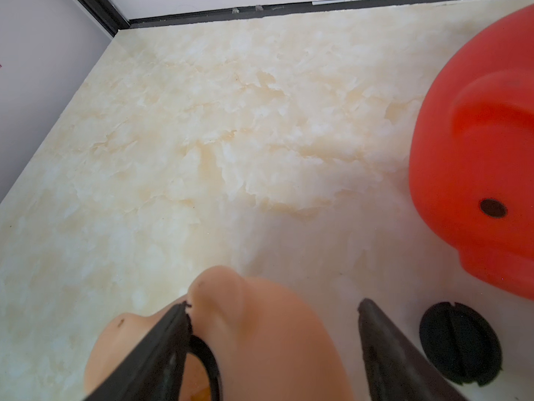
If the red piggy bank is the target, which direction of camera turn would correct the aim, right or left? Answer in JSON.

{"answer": "right"}

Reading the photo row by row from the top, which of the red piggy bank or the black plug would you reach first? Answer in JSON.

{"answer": "the red piggy bank"}

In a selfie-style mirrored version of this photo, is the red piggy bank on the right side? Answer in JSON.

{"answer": "no"}

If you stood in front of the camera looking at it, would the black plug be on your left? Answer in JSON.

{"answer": "yes"}

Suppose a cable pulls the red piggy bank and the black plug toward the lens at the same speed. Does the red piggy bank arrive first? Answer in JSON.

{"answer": "yes"}

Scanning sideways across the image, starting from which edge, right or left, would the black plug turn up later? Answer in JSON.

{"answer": "left"}

